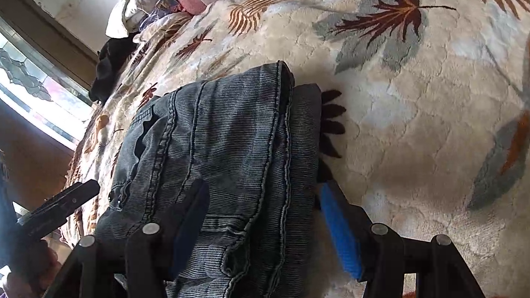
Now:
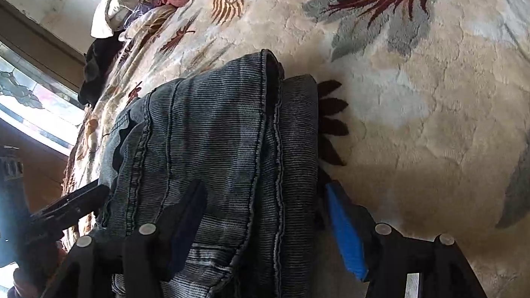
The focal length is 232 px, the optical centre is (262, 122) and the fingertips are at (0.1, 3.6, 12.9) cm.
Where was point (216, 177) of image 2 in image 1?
[233, 163]
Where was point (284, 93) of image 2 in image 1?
[294, 97]
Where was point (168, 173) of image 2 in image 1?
[190, 159]
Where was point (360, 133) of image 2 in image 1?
[354, 133]
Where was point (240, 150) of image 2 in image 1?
[255, 141]
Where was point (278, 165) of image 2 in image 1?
[286, 153]
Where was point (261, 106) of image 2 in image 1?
[275, 106]
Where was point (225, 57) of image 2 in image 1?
[240, 66]
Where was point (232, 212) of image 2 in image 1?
[246, 190]
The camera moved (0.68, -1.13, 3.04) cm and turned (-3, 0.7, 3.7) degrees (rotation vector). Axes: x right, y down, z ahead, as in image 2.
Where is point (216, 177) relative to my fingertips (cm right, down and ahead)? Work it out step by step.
In image 1: (233, 163)
Lens distortion: small
Without the rotation = (233, 163) rotated by (3, -0.7, -3.7) degrees = (233, 152)
Disparity in y = 152 - 177 = -25 px
Pixels from centre = 152 - 122 = 30 px
Depth = (focal length * move down - pixels from centre * move ahead) / disparity = (232 * (-1.13) - 30 * 3.04) / (-25) = (-262.16 - 91.2) / (-25) = -353.36 / (-25) = 14.1 cm
Right of the camera: about -3.0 cm
Down from the camera: about 3.5 cm
From the fingertips = (right, down, depth) - fingertips = (-3.0, 3.5, 14.1) - (0.1, 3.6, 12.9) = (-3.1, -0.1, 1.2) cm
Between the fingers? maybe
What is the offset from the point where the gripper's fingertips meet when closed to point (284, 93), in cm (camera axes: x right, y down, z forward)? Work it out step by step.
In image 1: (294, 97)
Lens distortion: small
Without the rotation = (294, 97) rotated by (3, -0.7, -3.7) degrees = (289, 83)
Disparity in y = 83 - 93 = -10 px
Pixels from centre = 83 - 122 = -39 px
Depth = (focal length * move down - pixels from centre * move ahead) / disparity = (232 * (-1.13) - (-39) * 3.04) / (-10) = (-262.16 - (-118.56)) / (-10) = -143.6 / (-10) = 14.4 cm
Right of the camera = (x - centre x) * depth / focal length = (284 - 262) * 14.4 / 232 = 1.4 cm
Down from the camera = (y - centre y) * depth / focal length = (93 - 122) * 14.4 / 232 = -1.8 cm
From the fingertips = (right, down, depth) - fingertips = (1.4, -1.8, 14.4) - (0.1, 3.6, 12.9) = (1.3, -5.4, 1.5) cm
Between the fingers? no
